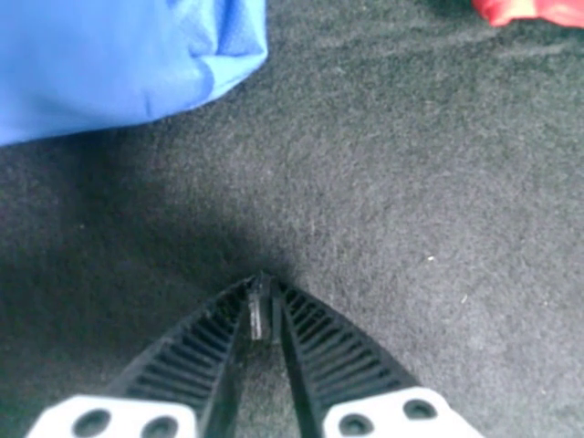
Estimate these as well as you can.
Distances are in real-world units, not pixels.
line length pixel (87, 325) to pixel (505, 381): 12.6 centimetres
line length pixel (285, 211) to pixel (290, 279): 2.1 centimetres
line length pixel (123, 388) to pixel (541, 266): 11.4 centimetres
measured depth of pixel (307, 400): 8.0 centimetres
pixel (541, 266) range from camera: 12.0 centimetres
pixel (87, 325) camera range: 12.7 centimetres
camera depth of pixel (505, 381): 12.3 centimetres
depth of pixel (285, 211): 12.2 centimetres
